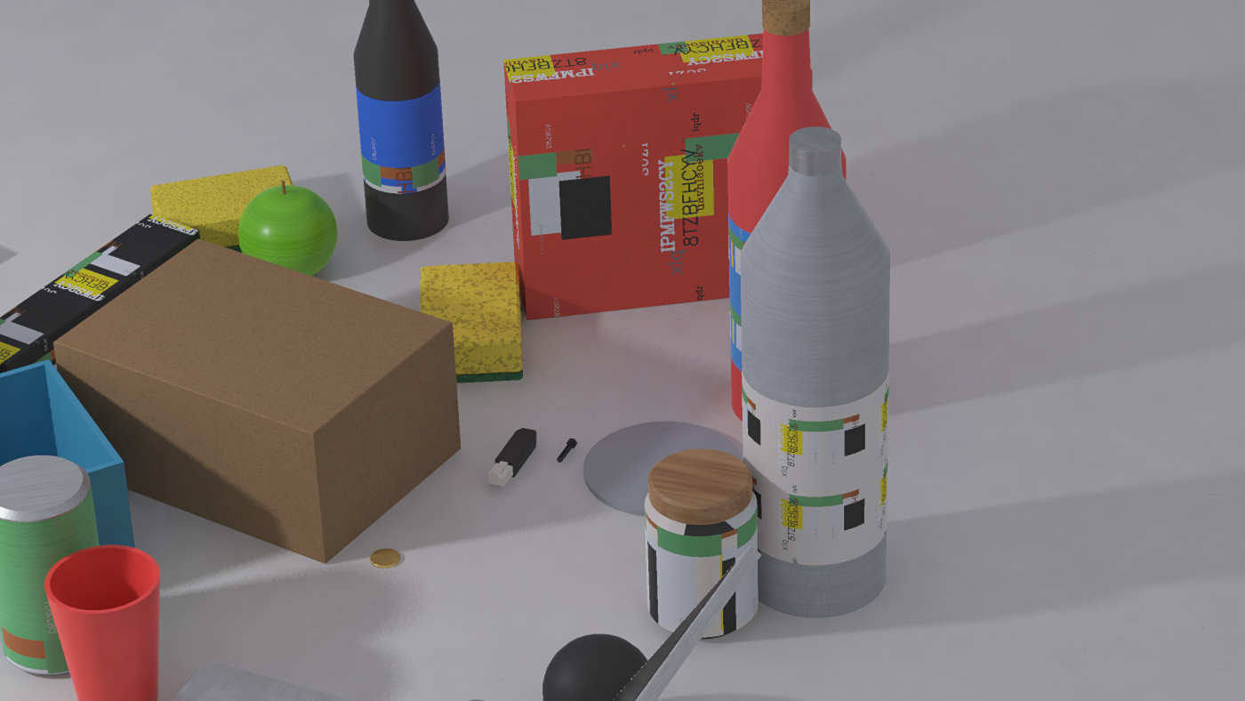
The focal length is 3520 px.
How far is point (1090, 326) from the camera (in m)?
2.422
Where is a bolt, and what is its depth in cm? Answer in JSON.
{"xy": [566, 449], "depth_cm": 230.8}
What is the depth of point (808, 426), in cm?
207.9
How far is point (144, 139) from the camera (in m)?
2.685
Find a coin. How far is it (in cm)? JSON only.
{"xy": [385, 558], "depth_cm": 221.7}
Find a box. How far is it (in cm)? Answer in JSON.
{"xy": [625, 172], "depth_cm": 239.9}
